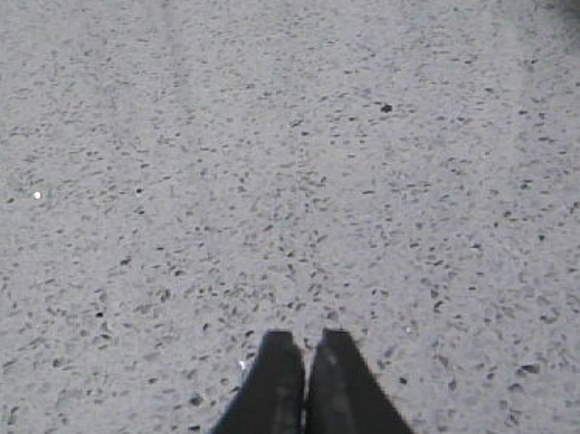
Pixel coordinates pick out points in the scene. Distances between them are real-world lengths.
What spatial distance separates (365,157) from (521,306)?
0.246 feet

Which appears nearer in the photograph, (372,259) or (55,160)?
(372,259)

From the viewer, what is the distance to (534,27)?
0.290 meters

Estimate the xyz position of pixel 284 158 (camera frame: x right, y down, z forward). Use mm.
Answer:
(-2, -19, 242)

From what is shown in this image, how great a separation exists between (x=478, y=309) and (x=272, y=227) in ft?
0.207

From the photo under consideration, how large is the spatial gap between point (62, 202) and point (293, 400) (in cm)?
16.6

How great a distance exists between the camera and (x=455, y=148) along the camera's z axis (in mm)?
234

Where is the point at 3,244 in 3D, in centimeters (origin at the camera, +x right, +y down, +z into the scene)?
(-8.3, 0.8, 22.6)

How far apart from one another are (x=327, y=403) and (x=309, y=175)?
147mm

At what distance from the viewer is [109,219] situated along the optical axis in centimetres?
22.9

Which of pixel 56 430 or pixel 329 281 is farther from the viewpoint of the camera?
pixel 329 281

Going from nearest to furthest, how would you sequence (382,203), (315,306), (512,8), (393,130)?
(315,306), (382,203), (393,130), (512,8)

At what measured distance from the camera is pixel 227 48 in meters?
0.311

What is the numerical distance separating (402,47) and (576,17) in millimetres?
68

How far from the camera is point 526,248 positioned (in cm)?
19.5

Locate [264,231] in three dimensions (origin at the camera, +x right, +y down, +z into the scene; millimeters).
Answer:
(-7, 4, 215)

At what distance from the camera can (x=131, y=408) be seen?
17.3 centimetres

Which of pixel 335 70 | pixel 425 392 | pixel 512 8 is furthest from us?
pixel 512 8

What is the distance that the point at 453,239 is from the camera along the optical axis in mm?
202

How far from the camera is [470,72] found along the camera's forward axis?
10.63 inches

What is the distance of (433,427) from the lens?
0.159 metres

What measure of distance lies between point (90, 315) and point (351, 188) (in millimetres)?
81

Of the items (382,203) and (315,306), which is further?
(382,203)
